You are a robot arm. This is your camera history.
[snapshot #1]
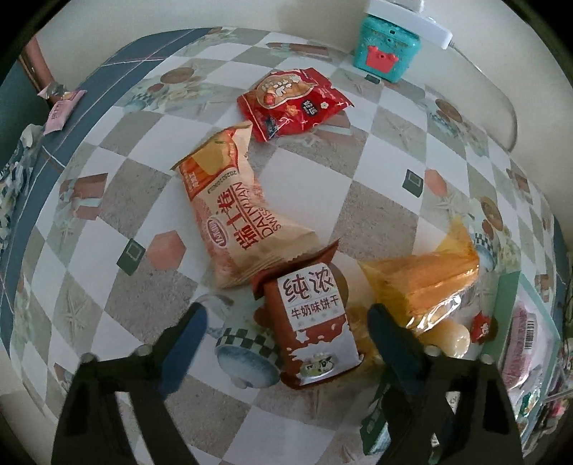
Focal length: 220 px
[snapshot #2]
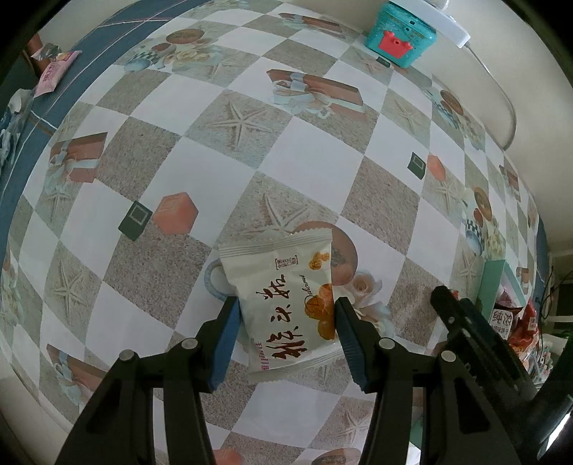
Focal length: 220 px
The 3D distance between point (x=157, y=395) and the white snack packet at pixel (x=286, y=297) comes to 126 millimetres.
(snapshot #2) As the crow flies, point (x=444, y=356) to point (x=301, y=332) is 76 millimetres.
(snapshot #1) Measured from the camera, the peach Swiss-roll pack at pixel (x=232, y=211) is 111 millimetres away.
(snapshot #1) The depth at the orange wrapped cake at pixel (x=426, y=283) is 102 millimetres.
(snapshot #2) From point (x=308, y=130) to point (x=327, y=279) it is 118 millimetres.
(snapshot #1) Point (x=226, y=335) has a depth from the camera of 129 millimetres.
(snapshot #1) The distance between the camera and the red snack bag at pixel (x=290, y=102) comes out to 154 millimetres.
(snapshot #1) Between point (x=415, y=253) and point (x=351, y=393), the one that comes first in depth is point (x=351, y=393).
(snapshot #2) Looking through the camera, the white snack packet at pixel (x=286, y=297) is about 117 millimetres away.
